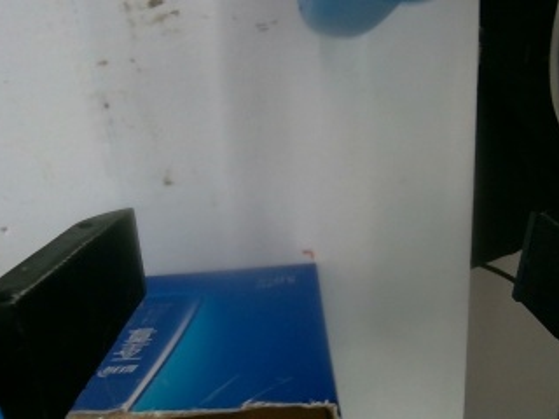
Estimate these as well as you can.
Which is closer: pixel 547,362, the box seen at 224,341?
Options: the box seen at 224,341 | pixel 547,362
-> the box seen at 224,341
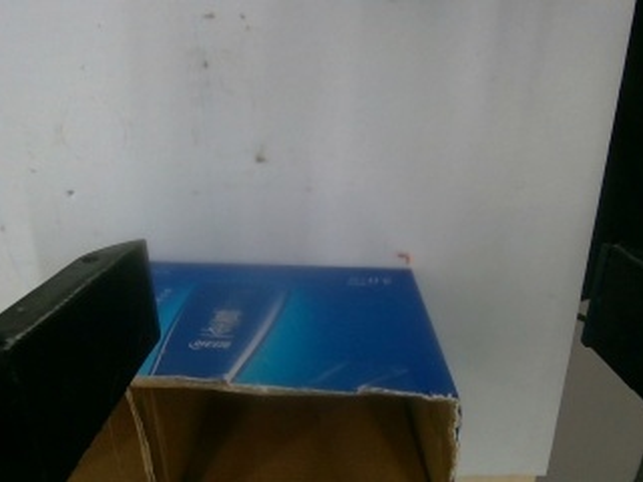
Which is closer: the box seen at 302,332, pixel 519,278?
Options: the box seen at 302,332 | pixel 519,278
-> the box seen at 302,332
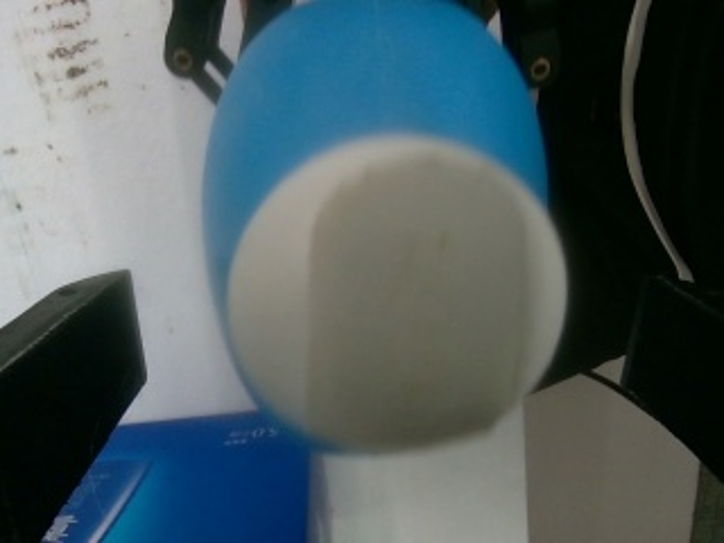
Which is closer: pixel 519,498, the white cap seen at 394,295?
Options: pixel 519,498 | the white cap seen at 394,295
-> the white cap seen at 394,295
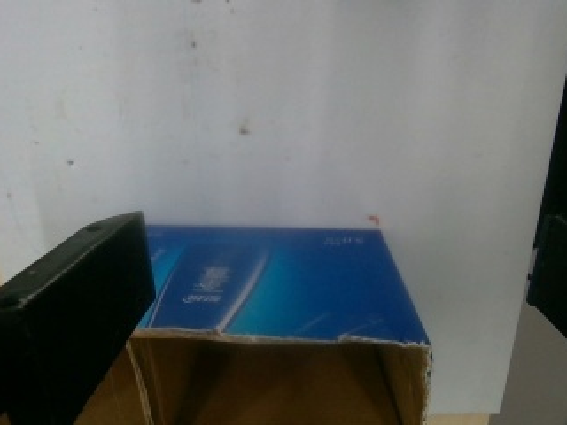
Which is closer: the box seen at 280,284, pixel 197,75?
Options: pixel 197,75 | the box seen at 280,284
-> the box seen at 280,284
